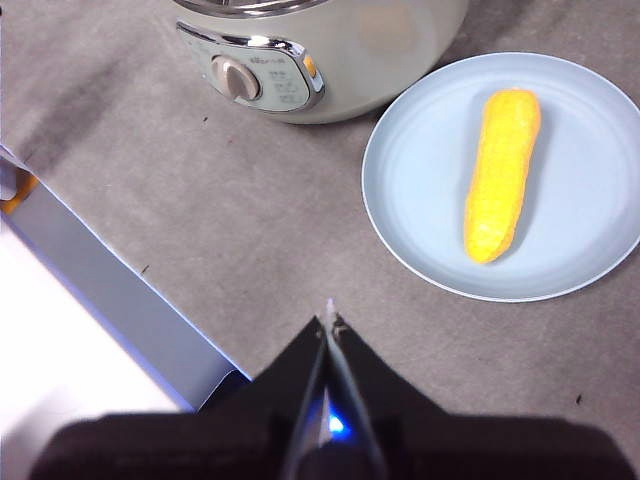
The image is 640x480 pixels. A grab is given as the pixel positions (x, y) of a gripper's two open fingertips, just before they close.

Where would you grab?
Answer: [[458, 178], [541, 187]]

